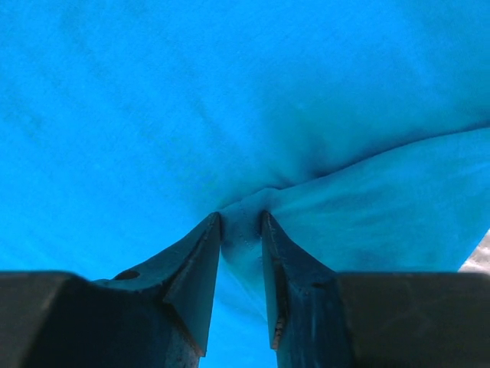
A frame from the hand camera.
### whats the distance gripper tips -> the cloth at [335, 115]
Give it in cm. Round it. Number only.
7

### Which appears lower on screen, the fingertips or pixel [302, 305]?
pixel [302, 305]

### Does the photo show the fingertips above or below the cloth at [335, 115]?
below

